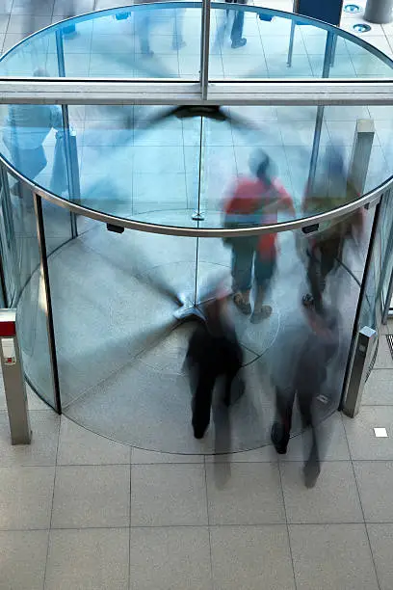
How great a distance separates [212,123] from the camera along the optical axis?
6.72 metres

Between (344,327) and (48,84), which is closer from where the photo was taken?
(48,84)

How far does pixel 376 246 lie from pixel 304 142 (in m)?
0.96

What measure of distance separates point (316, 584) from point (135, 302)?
323 centimetres

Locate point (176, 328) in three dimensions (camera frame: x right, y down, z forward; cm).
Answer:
(-18, 30, 814)

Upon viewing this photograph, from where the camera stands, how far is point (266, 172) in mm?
6391

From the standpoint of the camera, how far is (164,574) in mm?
6258

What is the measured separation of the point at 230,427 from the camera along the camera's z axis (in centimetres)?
727

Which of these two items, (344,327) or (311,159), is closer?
(311,159)

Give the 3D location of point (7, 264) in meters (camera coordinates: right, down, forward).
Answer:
(-1.58, -0.25, 7.54)

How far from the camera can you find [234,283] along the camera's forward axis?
8.44 metres

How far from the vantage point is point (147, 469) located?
22.8ft

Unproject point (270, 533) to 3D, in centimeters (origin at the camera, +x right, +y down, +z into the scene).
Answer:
(54, 173, 654)

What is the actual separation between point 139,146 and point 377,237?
1.90 metres

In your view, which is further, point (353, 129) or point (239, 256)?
point (239, 256)

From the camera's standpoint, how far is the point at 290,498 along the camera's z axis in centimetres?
678

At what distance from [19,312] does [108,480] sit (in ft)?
5.94

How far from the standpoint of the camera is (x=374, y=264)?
7.11 m

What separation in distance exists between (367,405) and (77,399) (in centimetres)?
242

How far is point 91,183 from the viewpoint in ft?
20.3

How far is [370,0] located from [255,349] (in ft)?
13.8
